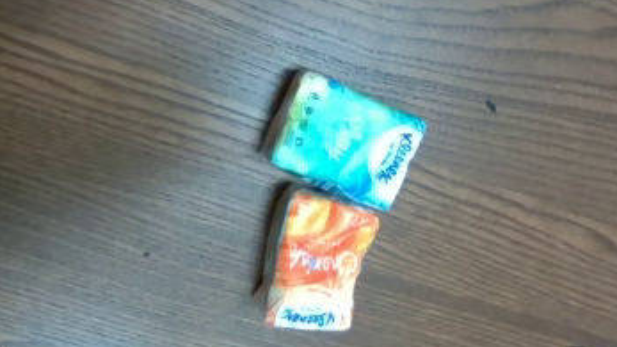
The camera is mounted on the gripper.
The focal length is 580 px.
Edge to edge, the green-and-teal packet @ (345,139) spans 2.1 in.
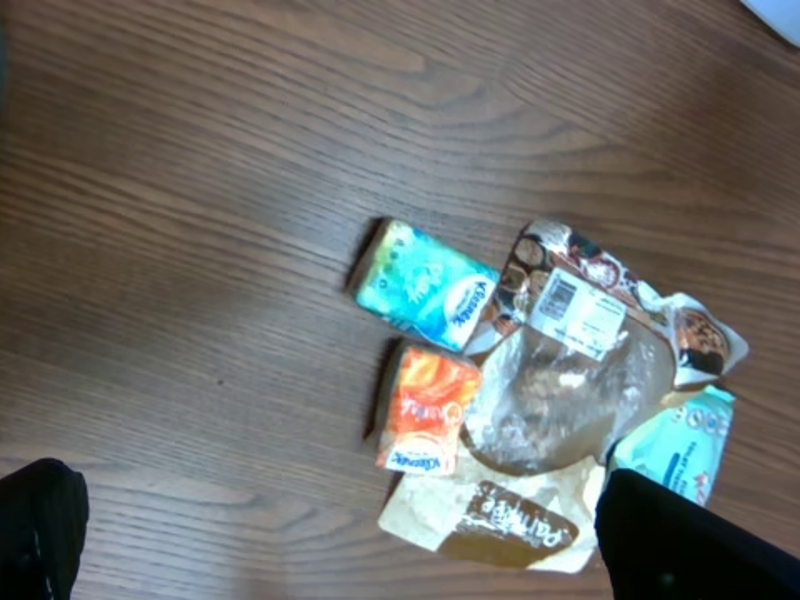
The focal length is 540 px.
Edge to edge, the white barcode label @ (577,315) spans 2.0 in.
